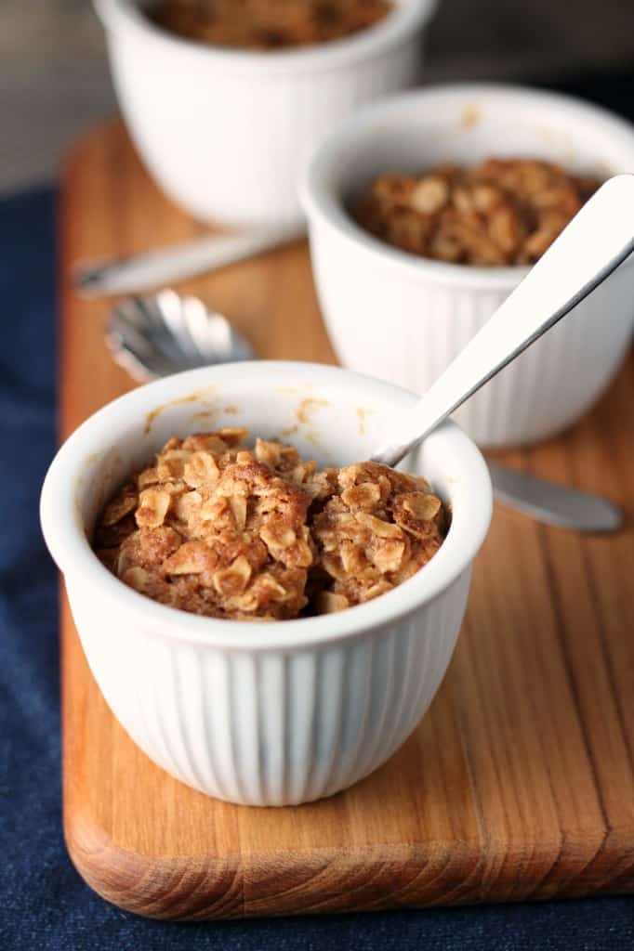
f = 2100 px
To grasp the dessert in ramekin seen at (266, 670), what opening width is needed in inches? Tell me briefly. About 3.5 inches across.
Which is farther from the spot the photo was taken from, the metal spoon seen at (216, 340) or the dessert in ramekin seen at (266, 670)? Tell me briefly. It's the metal spoon.
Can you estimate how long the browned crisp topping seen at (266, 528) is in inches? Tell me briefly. It measures roughly 2.8 inches.
